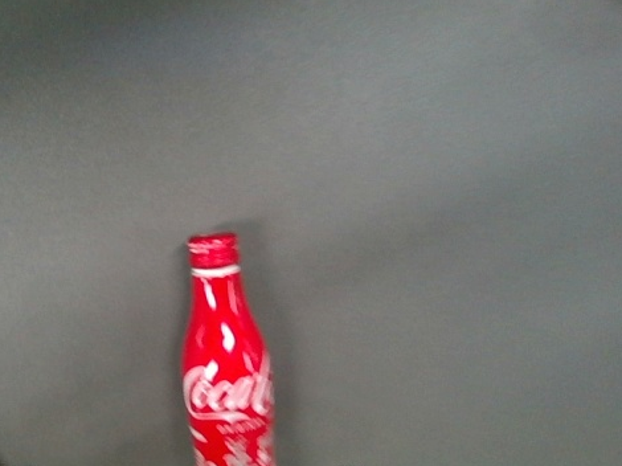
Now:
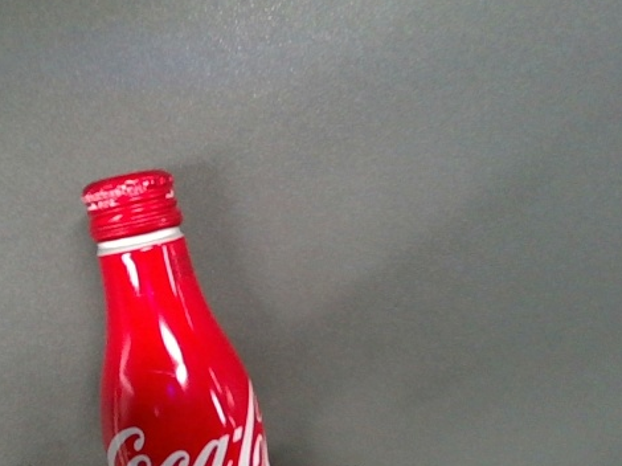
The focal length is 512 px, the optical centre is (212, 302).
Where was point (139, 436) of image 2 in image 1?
[205, 372]
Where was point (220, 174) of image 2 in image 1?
[262, 226]
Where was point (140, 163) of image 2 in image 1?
[218, 220]
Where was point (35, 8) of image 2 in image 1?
[165, 122]
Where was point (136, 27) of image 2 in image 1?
[223, 137]
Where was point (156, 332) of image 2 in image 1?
[219, 320]
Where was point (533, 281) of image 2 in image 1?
[449, 309]
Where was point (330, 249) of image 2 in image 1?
[323, 277]
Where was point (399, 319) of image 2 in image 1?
[361, 323]
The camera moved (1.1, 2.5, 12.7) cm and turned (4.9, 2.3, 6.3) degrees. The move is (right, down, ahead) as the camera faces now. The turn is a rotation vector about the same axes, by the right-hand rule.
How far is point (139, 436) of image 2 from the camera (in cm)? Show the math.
Match in image 1: (205, 372)
Lens distortion: small
Corrected for the turn = (205, 372) rotated by (-4.9, -2.3, -6.3) degrees = (194, 419)
Disparity in x = 194 - 139 = 55 px
Pixels from centre = 194 - 212 = -18 px
Depth = (focal length · move right - pixels from centre · move ahead) / disparity = (512 · 1.1 - (-18) · 12.7) / 55 = (563.2 - (-228.6)) / 55 = 791.8 / 55 = 14.4 cm
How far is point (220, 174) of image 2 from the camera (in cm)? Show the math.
Match in image 1: (262, 226)
Lens distortion: small
Corrected for the turn = (262, 226) rotated by (-4.9, -2.3, -6.3) degrees = (235, 267)
Disparity in y = 267 - 174 = 93 px
Pixels from centre = 267 - 302 = -35 px
Depth = (focal length · move down - pixels from centre · move ahead) / disparity = (512 · 2.5 - (-35) · 12.7) / 93 = (1280 - (-444.5)) / 93 = 1724.5 / 93 = 18.5 cm
